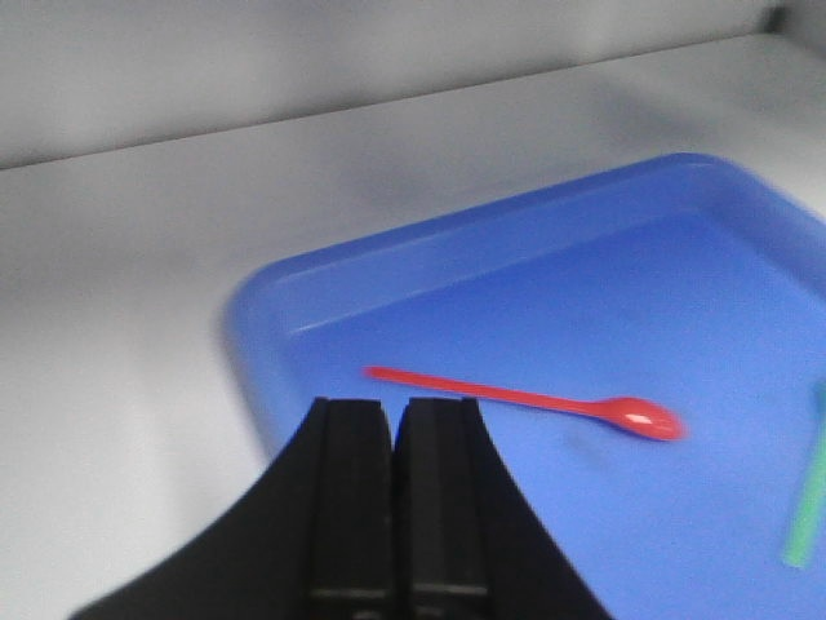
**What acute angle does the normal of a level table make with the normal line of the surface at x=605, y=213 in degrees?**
72

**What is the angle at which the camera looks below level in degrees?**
46

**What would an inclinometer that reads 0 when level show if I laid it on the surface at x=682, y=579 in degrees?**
1

